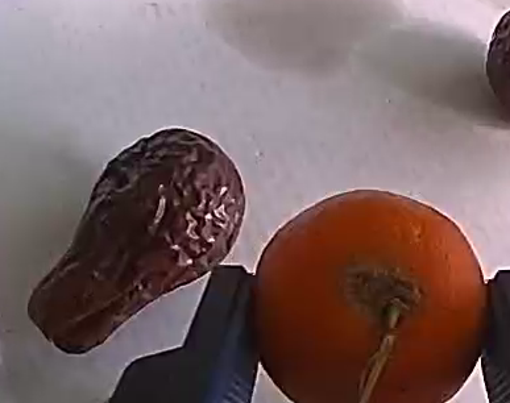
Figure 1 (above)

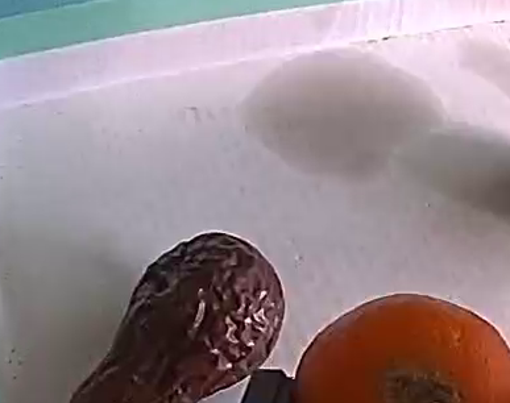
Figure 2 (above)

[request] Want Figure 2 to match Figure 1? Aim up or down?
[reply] Down
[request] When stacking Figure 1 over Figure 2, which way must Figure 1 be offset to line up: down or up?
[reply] Down
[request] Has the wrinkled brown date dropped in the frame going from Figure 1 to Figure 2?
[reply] Yes
